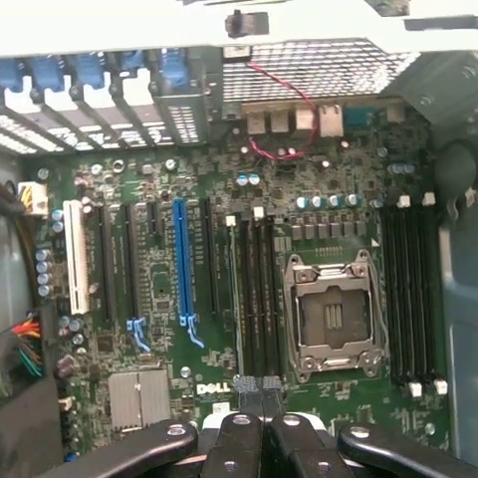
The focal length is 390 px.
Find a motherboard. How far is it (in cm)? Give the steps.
Pixel: (200, 268)
Opposite edges: (57, 304), (426, 277)
Apparent size = √((426 - 57)² + (304 - 277)²) = 370 px
Physical size ≈ 29.5 cm
Depth = focal length · physical size / apparent size = 390 · 29.5 / 370 = 31.1 cm
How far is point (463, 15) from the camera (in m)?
0.18
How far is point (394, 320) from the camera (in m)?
0.31
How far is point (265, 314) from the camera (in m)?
0.31
